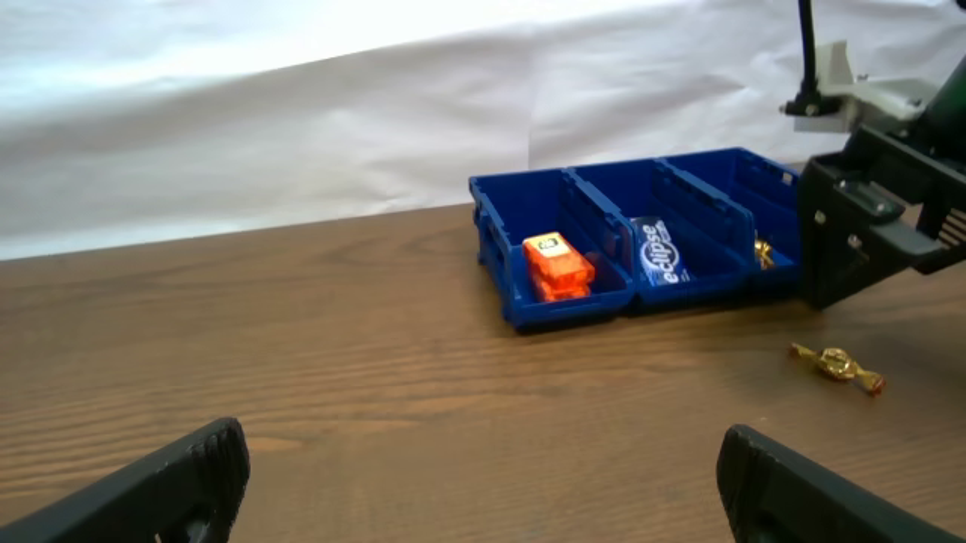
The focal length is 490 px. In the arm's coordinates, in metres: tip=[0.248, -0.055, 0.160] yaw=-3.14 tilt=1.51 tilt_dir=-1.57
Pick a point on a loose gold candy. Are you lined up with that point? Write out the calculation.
Loose gold candy: at (835, 362)
Spot straight below the gripper: below the image
Error right in the image ≈ 0.231 m
Error up in the image ≈ 0.208 m
Image right, in the arm's axes = (cos(yaw), sin(yaw)) = (cos(-3.14), sin(-3.14)) = (-1.000, -0.002)
Image up, in the arm's axes = (-sin(yaw), cos(yaw)) = (0.002, -1.000)
Move = error right * image right + error up * image up = 0.231 * (-1.000, -0.002) + 0.208 * (0.002, -1.000) = (-0.231, -0.208) m
New position = tip + move = (0.248, -0.055) + (-0.231, -0.208) = (0.017, -0.263) m
Distance to move = sqrt((-0.231)^2 + (-0.208)^2) = 0.311 m
Lined up (within 0.02 m)? 0.311 >= 0.02, so no
